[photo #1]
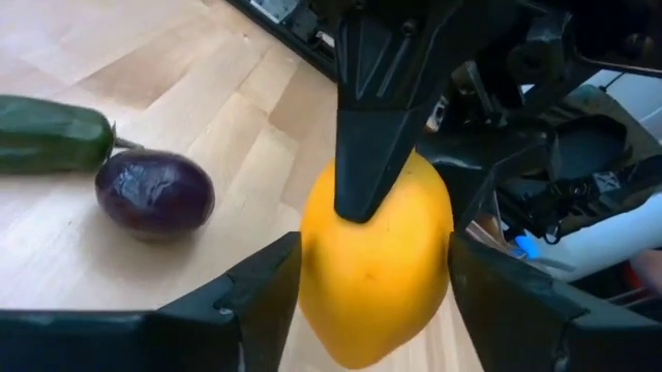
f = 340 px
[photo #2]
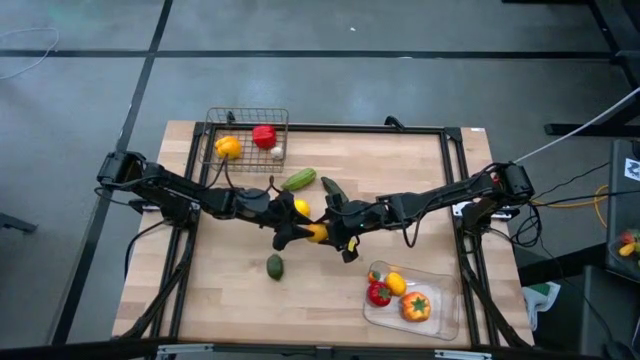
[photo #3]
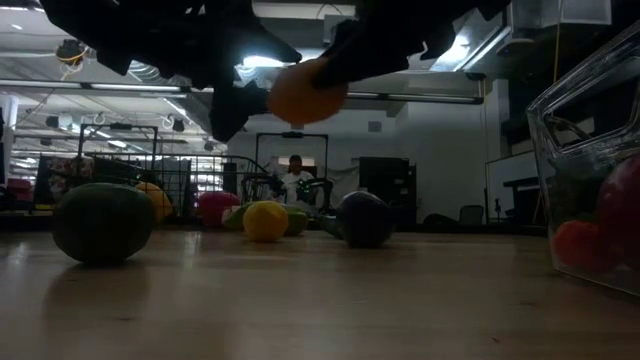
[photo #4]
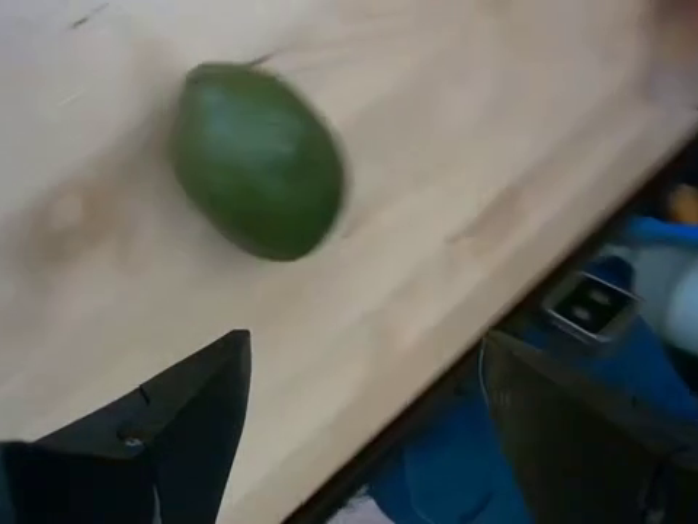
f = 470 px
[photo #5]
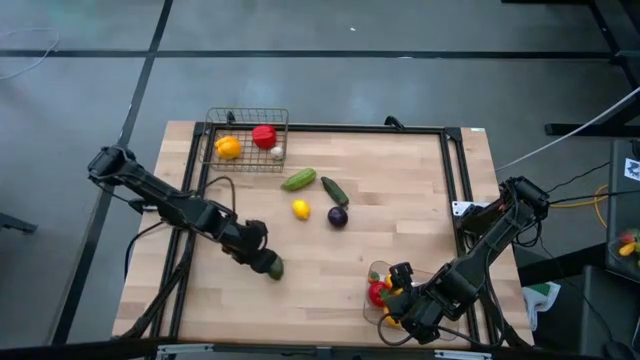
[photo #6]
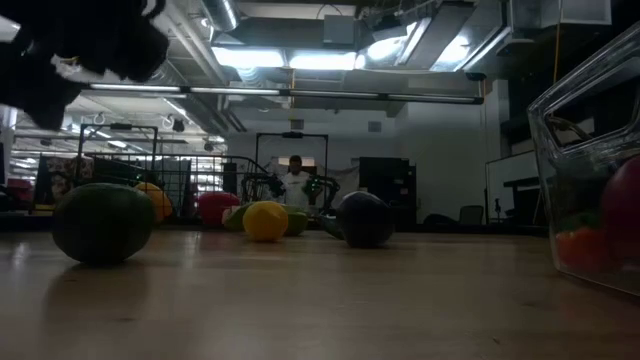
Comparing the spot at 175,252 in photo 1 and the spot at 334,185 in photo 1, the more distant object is the spot at 175,252 in photo 1.
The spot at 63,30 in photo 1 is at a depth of 28 centimeters.
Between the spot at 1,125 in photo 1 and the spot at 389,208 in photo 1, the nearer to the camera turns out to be the spot at 389,208 in photo 1.
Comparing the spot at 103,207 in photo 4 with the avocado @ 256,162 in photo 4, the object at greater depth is the spot at 103,207 in photo 4.
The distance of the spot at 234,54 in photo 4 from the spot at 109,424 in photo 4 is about 15 centimeters.
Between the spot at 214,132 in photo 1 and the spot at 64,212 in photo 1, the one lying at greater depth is the spot at 214,132 in photo 1.
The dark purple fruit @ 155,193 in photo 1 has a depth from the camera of 19 centimeters.
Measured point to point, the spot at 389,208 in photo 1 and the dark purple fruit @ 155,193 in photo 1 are 15 centimeters apart.
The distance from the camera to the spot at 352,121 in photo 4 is 21 centimeters.
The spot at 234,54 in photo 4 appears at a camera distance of 17 centimeters.
